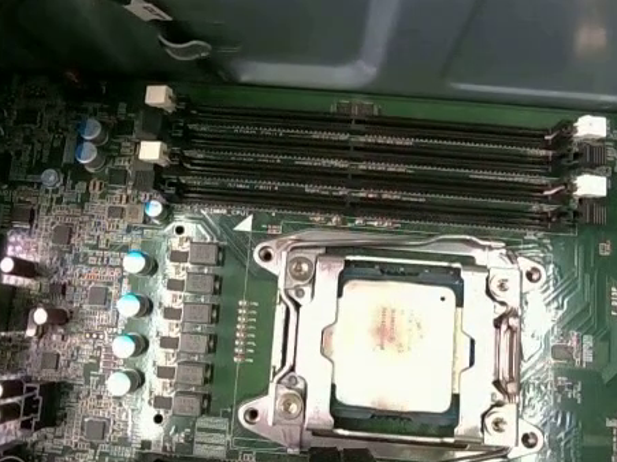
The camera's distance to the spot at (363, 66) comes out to 19.1 centimetres.
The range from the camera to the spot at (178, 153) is 18.8 centimetres.
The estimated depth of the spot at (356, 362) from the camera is 17.9 centimetres.
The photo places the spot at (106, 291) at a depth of 19.1 centimetres.
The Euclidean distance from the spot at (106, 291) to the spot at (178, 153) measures 5.6 centimetres.
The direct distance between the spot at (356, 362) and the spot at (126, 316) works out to 7.9 centimetres.
